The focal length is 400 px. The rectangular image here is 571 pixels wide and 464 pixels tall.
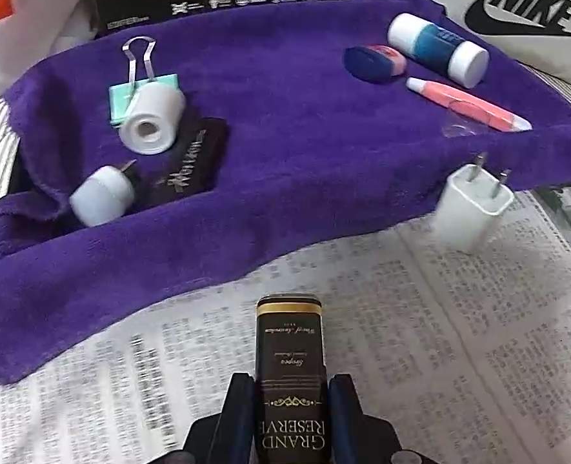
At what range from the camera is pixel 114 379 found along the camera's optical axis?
12.9cm

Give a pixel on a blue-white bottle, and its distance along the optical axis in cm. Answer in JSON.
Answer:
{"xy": [437, 47], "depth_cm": 26.0}

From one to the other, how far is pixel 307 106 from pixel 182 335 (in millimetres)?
157

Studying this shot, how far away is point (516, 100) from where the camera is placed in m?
0.25

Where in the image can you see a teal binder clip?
(137,79)

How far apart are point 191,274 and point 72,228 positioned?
6.4cm

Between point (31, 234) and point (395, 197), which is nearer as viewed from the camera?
point (31, 234)

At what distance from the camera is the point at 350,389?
4.14 inches

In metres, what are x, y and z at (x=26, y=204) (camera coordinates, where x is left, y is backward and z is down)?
(0.110, -0.143, -0.015)

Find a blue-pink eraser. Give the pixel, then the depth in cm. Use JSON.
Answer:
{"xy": [374, 61], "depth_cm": 24.9}

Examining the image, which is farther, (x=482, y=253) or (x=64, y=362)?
(x=482, y=253)

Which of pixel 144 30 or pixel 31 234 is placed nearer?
pixel 31 234

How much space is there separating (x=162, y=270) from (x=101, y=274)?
0.076ft

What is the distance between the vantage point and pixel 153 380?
0.13 m

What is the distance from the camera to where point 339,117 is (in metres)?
0.23

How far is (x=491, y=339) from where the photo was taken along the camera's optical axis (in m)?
0.14

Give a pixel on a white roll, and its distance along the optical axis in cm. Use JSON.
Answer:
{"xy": [153, 119], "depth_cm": 18.9}

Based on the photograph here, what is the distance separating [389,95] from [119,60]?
0.19 metres

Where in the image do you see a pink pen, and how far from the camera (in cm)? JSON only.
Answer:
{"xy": [468, 103], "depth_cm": 23.4}

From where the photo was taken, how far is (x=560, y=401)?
4.74 inches

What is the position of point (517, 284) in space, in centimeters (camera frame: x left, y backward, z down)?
(-10.7, -15.9, 2.1)

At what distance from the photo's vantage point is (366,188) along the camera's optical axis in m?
0.15

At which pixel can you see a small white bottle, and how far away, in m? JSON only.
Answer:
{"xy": [103, 195], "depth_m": 0.160}
